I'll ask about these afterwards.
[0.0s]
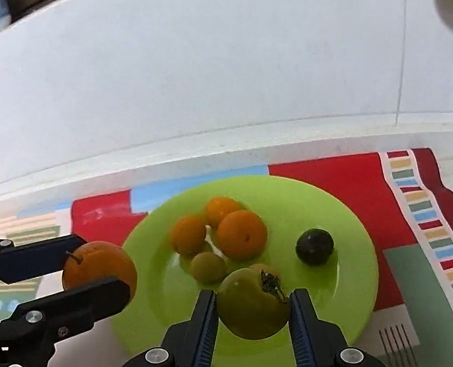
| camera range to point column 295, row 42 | 269 mm |
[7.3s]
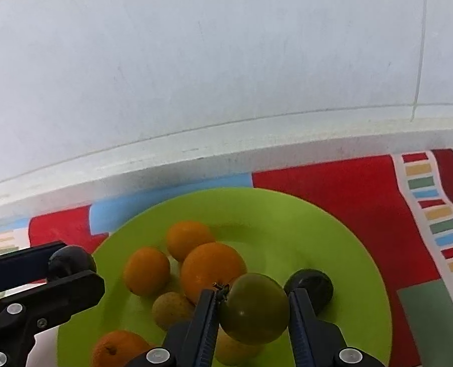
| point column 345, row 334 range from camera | 148 mm |
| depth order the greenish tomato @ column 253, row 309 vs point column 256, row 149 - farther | Point column 256, row 149 |
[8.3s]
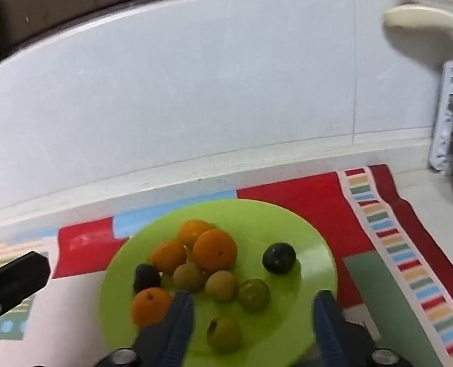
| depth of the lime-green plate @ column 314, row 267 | 255 mm |
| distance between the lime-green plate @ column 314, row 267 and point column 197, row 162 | 184 mm |
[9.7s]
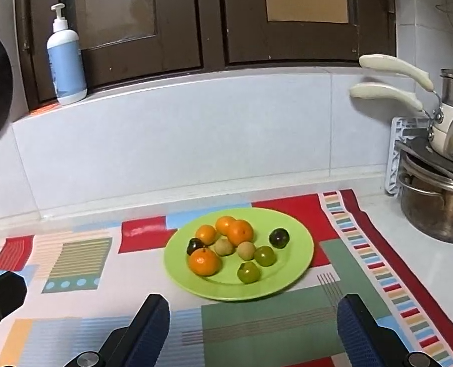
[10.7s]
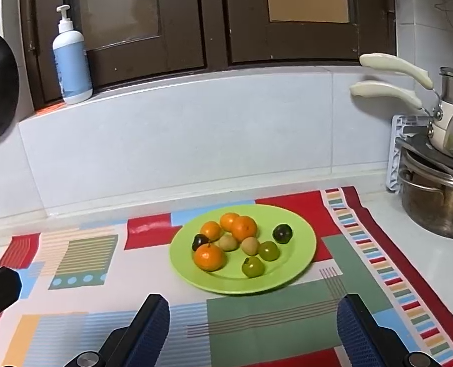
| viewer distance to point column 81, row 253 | 501 mm |
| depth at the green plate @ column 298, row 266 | 387 mm |
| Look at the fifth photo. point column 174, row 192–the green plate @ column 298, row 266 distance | 278 mm |
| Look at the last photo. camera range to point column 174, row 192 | 567 mm |
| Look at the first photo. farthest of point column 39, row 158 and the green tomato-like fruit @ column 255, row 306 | Point column 39, row 158 |
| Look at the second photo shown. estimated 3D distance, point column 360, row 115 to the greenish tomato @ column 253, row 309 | 208 mm |
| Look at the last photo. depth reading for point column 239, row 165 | 562 mm |
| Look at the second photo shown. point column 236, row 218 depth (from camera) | 234 mm |
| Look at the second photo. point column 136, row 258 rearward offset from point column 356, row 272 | 27 mm |
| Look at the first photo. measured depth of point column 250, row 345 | 192 mm |
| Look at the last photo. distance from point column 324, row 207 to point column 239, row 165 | 173 mm |
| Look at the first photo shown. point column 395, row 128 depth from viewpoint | 310 mm |
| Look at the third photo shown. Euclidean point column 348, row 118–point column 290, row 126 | 75 mm |
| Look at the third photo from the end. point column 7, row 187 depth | 350 mm |
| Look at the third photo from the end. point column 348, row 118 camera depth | 353 mm |
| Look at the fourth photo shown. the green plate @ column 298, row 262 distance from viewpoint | 397 mm |
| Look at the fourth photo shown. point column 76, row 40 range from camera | 451 mm |
